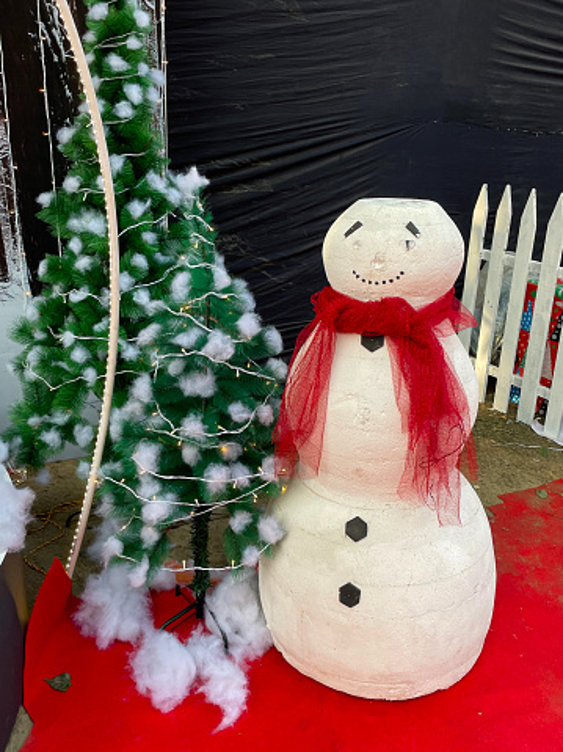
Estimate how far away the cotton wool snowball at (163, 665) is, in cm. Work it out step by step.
Opposite edges: (138, 647), (188, 694)
Real span ≈ 25.2 cm
Span in the image = sqrt((188 - 138)^2 + (694 - 647)^2) = 69 px
Focal length ≈ 620 px
Distance = focal length * real span / span in the image = 620 * 25.2 / 69 = 226.4 cm
